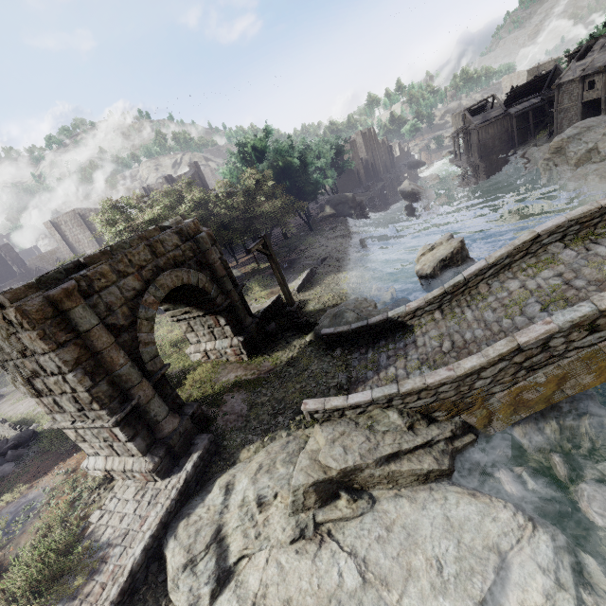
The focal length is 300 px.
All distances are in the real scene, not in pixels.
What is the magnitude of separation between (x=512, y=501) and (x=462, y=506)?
1.33 meters

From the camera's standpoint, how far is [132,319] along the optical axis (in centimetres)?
883

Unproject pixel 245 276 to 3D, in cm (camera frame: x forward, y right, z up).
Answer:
(2580, -488, 222)

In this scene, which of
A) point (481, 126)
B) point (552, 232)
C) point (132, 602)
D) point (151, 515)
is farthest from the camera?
point (481, 126)

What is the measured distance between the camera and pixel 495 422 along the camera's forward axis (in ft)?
24.7

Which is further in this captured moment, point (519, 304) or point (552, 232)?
point (552, 232)

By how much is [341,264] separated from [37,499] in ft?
67.9

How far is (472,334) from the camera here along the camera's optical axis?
27.9 feet

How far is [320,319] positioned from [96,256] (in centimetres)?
930

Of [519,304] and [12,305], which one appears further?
[519,304]

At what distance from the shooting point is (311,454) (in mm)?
7535

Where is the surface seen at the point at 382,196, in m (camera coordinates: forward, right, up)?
(58.78, 15.34, 20.67)

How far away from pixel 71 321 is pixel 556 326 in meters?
10.7

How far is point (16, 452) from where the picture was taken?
12.2 meters

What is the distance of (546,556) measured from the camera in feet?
18.4

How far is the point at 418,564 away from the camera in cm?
583

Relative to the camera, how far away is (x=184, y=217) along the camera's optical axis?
1297cm

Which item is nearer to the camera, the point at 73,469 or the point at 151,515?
the point at 151,515

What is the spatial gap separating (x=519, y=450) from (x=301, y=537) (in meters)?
5.95

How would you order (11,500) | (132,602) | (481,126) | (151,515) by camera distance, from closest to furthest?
(132,602) → (151,515) → (11,500) → (481,126)

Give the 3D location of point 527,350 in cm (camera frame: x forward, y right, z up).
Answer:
(645, 479, -102)

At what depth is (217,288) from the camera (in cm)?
1239

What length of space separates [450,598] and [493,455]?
11.2ft
